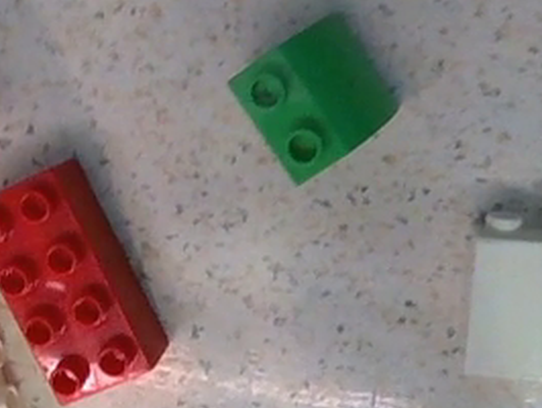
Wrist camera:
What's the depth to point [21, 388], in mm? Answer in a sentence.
It's roughly 252mm from the lens.

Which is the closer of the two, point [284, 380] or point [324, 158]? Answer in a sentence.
The closer one is point [324, 158].

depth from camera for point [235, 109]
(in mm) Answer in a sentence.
I'd estimate 226mm.

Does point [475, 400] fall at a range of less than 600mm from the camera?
Yep.

